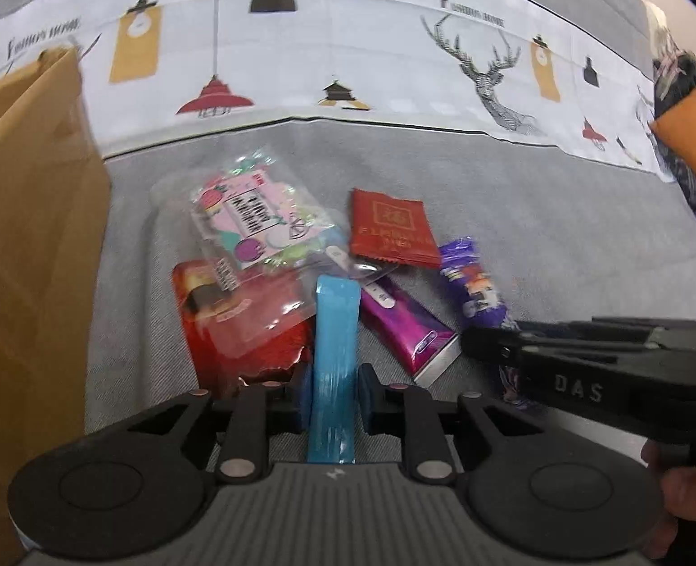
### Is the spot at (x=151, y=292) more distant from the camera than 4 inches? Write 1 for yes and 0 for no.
1

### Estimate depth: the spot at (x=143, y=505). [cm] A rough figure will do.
4 centimeters.

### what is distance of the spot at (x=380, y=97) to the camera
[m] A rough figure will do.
0.35 meters.

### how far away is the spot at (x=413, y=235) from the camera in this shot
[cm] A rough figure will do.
21 centimeters.

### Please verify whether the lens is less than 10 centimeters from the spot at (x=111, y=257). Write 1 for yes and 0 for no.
0

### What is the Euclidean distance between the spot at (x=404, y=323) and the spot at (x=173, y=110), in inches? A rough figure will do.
12 inches.

